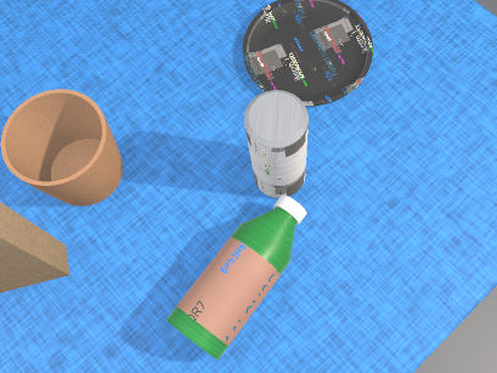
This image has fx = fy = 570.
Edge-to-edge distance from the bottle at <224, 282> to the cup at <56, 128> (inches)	5.2 inches
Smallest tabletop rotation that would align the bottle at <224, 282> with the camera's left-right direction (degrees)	53°
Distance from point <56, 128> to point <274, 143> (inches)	9.9 inches
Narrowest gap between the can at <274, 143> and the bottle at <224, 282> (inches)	0.3 inches
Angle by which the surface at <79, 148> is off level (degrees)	0°
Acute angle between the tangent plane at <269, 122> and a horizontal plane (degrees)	0°
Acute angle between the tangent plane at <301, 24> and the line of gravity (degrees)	90°
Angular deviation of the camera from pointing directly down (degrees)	20°
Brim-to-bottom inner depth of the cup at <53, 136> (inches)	3.3 inches
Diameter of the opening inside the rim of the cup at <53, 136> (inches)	3.5 inches
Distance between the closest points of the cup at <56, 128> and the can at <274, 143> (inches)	5.1 inches
